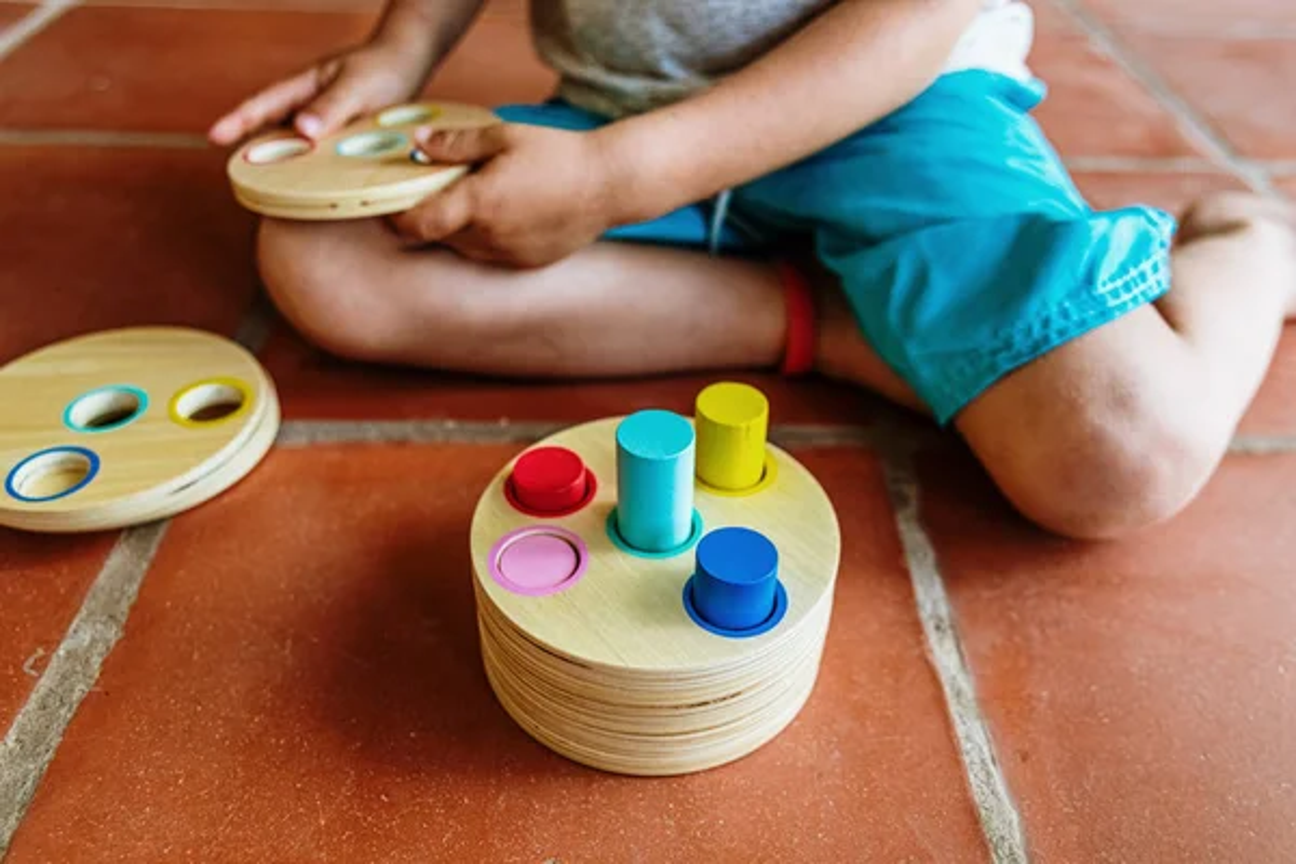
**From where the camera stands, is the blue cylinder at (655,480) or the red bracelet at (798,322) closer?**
Looks like the blue cylinder.

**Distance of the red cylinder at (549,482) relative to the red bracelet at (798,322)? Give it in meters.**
Close to 0.216 m.

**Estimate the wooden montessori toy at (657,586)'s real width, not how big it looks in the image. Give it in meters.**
Somewhere near 0.137 m.

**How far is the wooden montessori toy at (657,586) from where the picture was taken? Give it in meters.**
About 0.599 m from the camera.

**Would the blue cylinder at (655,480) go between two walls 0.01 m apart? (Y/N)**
N

